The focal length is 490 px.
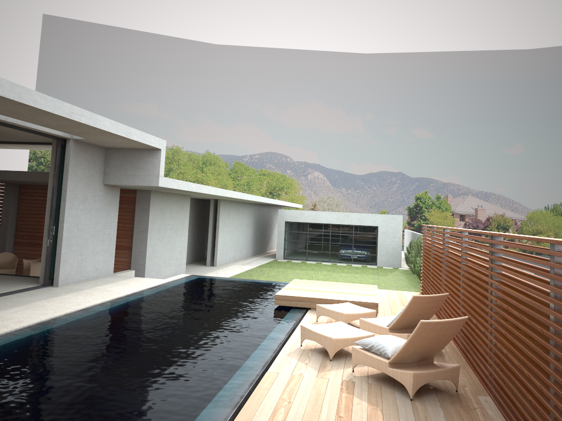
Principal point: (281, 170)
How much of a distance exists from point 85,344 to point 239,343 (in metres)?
2.02

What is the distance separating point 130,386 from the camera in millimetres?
4955

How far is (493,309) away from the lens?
5.27 m

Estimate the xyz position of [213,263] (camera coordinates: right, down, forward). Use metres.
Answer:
(-3.07, 4.27, 22.13)

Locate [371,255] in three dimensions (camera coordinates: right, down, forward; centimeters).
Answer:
(491, 465, 2622)

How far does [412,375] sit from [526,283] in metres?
1.49

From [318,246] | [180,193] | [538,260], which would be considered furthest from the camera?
[318,246]

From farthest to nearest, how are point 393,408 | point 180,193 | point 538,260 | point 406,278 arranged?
point 406,278 > point 180,193 > point 393,408 > point 538,260

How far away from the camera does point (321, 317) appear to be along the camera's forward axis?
28.9 feet

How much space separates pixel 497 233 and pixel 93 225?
9610mm

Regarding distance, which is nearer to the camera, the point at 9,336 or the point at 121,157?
the point at 9,336

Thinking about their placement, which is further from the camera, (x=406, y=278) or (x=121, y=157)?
(x=406, y=278)

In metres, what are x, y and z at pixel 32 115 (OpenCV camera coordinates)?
(-4.22, -0.92, 8.23)

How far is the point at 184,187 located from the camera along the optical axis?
13516 mm

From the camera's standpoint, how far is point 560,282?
3.37 m

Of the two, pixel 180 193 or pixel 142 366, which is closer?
pixel 142 366

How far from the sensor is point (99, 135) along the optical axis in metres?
10.2

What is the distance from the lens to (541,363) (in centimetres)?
368

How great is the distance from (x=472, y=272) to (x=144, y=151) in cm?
843

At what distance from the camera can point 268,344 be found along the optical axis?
6.80 meters

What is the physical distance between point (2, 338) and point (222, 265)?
1578 centimetres

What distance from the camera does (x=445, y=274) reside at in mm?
8815

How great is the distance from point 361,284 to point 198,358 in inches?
248
